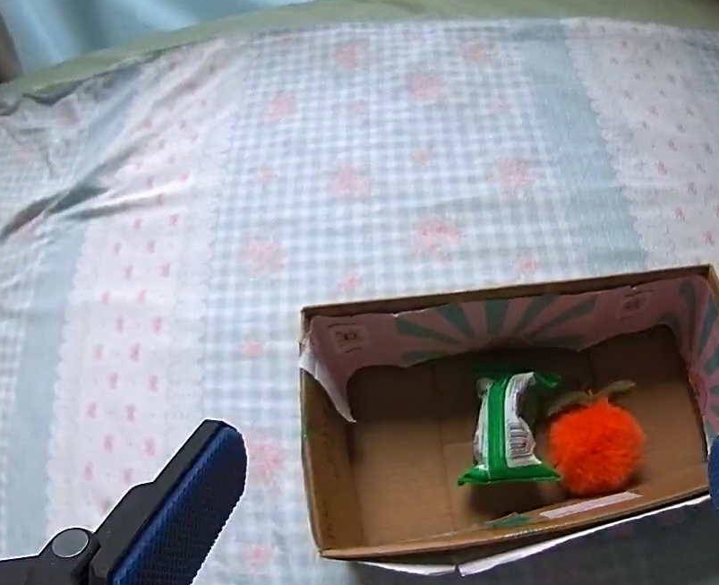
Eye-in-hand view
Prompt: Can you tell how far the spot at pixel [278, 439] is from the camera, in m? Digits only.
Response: 0.456

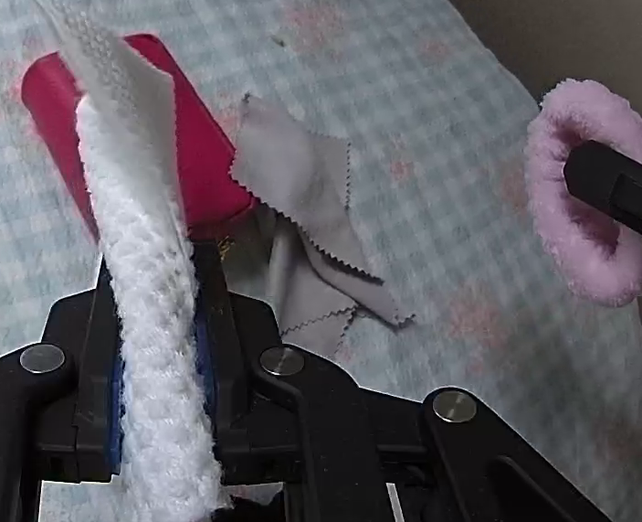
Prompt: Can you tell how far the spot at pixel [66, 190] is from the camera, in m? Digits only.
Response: 0.231

